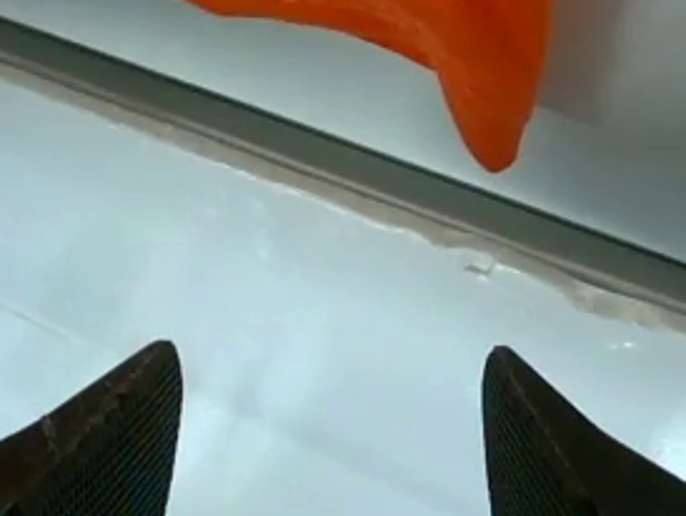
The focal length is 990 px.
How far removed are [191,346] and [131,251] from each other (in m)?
0.05

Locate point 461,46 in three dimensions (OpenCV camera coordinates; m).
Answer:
(0.016, -0.029, 0.133)

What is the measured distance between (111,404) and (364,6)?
69 millimetres

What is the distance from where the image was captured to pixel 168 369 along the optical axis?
14.1cm

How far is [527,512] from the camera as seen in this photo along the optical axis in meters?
0.10

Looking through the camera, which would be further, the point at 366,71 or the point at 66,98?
the point at 66,98

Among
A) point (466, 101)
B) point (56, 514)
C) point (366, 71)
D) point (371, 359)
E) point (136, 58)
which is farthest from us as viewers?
point (371, 359)

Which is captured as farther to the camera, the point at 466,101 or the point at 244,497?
the point at 244,497

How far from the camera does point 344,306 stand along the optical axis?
0.778ft

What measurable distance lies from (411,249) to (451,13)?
0.08m

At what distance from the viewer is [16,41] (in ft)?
0.76

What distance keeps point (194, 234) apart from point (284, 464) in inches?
5.15

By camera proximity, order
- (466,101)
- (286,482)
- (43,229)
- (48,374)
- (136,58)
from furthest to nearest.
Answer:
(48,374) → (286,482) → (43,229) → (136,58) → (466,101)

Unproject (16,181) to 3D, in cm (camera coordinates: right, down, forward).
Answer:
(-9.1, -2.1, 27.5)

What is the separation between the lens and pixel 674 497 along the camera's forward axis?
0.09 metres

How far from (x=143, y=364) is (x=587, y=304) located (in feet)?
0.31

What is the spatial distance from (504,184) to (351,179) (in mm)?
34

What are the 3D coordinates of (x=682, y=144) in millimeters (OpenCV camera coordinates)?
(55, -18, 157)

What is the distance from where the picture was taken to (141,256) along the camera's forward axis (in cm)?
27.4

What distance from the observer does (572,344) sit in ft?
0.67

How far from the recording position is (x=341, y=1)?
0.483 feet

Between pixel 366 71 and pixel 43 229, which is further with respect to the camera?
pixel 43 229

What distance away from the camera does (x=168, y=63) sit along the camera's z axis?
0.21 m
